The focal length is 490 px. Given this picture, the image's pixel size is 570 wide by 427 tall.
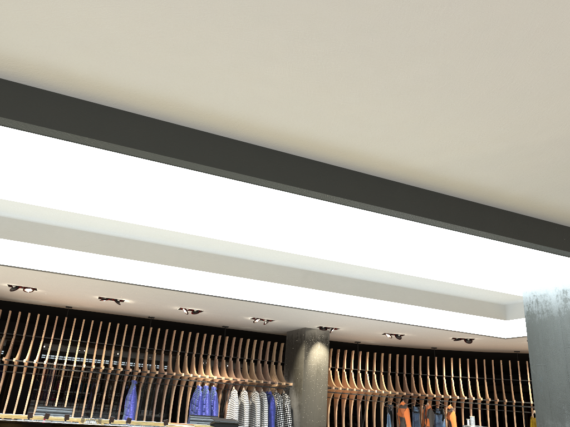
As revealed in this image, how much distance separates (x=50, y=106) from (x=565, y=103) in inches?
115

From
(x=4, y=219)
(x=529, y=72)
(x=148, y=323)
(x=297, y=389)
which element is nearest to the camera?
(x=529, y=72)

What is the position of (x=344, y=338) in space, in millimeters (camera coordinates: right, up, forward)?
(1570, -3515, 12948)

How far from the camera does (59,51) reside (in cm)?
258

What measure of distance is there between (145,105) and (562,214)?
3.44m

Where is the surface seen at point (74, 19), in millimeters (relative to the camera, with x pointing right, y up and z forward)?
(-998, 881, 2345)

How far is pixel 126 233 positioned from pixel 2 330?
13054 mm

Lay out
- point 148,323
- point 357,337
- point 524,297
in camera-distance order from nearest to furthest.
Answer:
point 524,297 < point 357,337 < point 148,323

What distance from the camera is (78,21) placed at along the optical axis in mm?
2353

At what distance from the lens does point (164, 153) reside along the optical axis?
3.10 metres

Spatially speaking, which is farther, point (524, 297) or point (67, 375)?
point (67, 375)

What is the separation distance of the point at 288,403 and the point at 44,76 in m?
9.85

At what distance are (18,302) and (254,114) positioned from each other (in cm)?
1017

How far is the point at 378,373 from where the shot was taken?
67.1 feet

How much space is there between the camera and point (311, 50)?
2431 millimetres

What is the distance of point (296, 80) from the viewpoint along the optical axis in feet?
8.76

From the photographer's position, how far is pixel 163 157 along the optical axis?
311 centimetres

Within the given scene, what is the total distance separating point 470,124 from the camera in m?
2.95

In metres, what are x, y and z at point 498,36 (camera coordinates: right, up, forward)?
(0.97, 0.77, 2.25)

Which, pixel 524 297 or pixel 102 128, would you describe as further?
pixel 524 297

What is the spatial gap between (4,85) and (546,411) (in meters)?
5.59

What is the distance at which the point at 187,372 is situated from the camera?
11.0 meters

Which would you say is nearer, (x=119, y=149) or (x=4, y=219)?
(x=119, y=149)
